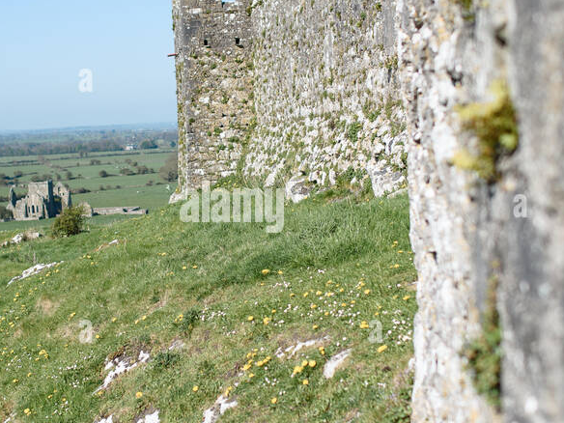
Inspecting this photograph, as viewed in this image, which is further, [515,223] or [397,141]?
[397,141]

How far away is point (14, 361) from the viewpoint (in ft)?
40.6

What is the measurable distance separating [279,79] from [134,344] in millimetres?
13137

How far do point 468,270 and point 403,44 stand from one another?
1.82m

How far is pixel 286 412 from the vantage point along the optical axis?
716cm

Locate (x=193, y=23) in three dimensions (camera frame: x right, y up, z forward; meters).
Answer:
(-3.24, 6.77, 25.27)

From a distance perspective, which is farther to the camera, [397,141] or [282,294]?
[397,141]

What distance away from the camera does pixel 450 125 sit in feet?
11.2

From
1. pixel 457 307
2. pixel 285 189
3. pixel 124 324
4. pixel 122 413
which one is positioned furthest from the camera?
pixel 285 189

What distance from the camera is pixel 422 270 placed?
439 cm

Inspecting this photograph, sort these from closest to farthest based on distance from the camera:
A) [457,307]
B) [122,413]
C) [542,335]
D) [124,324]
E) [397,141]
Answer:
[542,335] < [457,307] < [122,413] < [124,324] < [397,141]

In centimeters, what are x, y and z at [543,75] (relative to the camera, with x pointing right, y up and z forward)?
(83, 43, 232)

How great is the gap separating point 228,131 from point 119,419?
1742 centimetres

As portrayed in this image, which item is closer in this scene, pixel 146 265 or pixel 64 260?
pixel 146 265

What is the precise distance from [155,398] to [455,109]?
6.74 metres

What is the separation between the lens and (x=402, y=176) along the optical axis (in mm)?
14322

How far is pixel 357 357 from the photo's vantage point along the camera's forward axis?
24.8ft

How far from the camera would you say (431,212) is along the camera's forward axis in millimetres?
3931

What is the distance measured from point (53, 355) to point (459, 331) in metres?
10.1

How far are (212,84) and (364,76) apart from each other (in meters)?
9.98

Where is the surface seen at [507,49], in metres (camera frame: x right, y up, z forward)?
(0.83, 0.60, 2.68)

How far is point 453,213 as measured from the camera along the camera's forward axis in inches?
136

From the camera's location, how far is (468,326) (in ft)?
10.4
